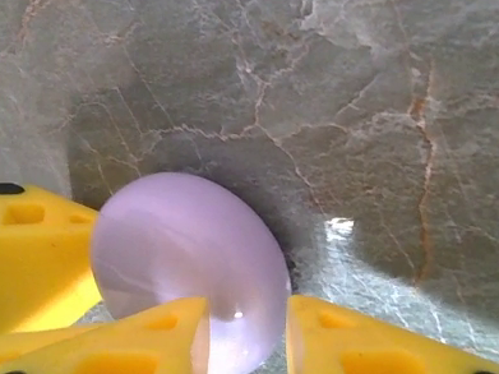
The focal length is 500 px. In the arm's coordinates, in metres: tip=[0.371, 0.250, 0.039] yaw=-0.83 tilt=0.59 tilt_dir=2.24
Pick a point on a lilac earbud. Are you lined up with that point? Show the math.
Lilac earbud: pixel (174, 236)
Going straight down, the gripper lands at: (254, 310)
Error right in the image ~ -0.018 m
Error up in the image ~ 0.011 m
Image right, in the arm's axes = (cos(yaw), sin(yaw)) = (cos(-0.83), sin(-0.83)) = (0.675, -0.738)
Image up, in the arm's axes = (-sin(yaw), cos(yaw)) = (0.738, 0.675)
Move = error right * image right + error up * image up = -0.018 * (0.675, -0.738) + 0.011 * (0.738, 0.675) = (-0.004, 0.021) m
Goal = tip + move = (0.371, 0.250) + (-0.004, 0.021) = (0.367, 0.271) m
Length of the move = sqrt((-0.004)**2 + 0.021**2) = 0.021 m
Lined up (within 0.02 m)? 0.021 >= 0.02, so no
